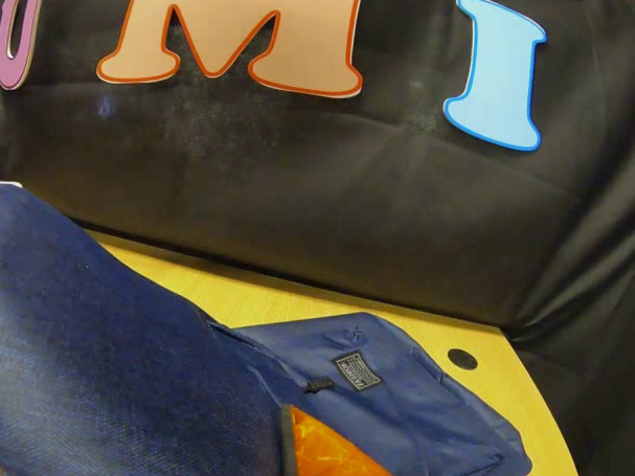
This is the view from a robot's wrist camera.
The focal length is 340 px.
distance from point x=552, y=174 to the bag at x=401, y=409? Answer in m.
roughly 0.525 m
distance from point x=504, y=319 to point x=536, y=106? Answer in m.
roughly 0.468 m
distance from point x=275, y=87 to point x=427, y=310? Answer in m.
roughly 0.500 m
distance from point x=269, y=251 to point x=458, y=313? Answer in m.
roughly 0.383 m
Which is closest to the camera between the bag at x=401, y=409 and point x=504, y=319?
the bag at x=401, y=409
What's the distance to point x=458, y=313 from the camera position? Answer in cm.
roughly 60.0 cm
